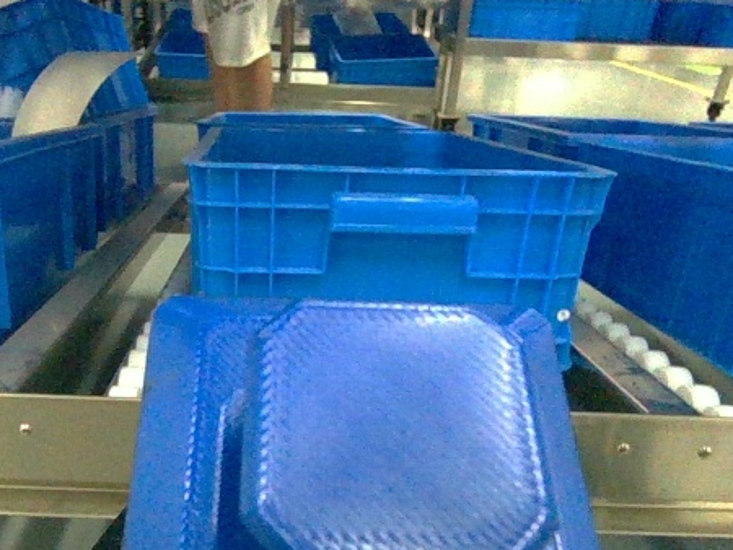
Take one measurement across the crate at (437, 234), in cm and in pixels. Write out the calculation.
True size ~ 30.2 cm
Edge pixels: (192, 186), (580, 263)
Apparent size = sqrt((580 - 192)**2 + (263 - 186)**2) = 396 px
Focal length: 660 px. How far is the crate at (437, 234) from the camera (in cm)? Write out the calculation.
Depth = focal length * true size / apparent size = 660 * 30.2 / 396 = 50.3 cm
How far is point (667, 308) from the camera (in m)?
0.632
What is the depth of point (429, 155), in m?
0.878
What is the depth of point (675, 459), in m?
0.472
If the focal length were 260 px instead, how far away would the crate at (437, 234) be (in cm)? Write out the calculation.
Depth = focal length * true size / apparent size = 260 * 30.2 / 396 = 19.8 cm
